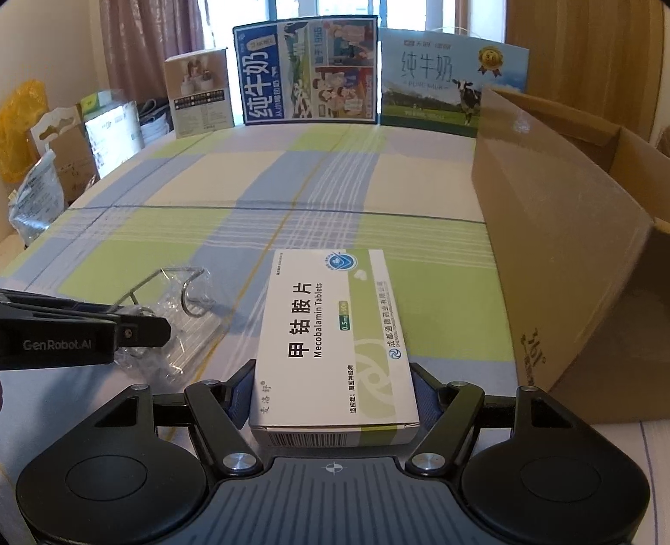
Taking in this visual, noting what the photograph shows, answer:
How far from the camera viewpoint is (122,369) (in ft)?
0.582

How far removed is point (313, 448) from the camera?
118mm

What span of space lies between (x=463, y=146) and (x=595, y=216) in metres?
0.456

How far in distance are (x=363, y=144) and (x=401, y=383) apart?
0.445 metres

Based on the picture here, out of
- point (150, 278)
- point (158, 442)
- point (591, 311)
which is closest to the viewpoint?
point (158, 442)

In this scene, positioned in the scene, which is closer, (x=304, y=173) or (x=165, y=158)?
(x=304, y=173)

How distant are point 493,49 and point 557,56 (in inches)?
10.00

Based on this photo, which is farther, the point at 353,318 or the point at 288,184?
the point at 288,184

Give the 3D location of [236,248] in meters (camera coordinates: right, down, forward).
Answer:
(-0.089, -0.023, 0.283)

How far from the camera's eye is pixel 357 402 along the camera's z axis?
11.3 centimetres

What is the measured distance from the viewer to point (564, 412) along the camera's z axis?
0.212 feet

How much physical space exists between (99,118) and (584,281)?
1.387m

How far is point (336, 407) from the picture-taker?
11.1 centimetres

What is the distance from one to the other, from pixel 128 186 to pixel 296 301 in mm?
447

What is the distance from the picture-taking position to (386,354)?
5.10 inches

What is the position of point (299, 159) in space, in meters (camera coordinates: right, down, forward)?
(-0.051, -0.163, 0.444)

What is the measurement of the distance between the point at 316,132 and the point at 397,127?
15.7 centimetres

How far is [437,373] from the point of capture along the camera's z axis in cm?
17.7

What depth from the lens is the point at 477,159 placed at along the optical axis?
0.350 meters

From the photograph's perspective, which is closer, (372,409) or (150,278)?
(372,409)

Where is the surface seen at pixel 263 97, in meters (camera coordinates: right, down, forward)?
(-0.142, -0.356, 0.574)

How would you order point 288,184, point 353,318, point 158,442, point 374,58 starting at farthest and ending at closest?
point 374,58 → point 288,184 → point 353,318 → point 158,442

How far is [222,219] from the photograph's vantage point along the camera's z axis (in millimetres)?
326
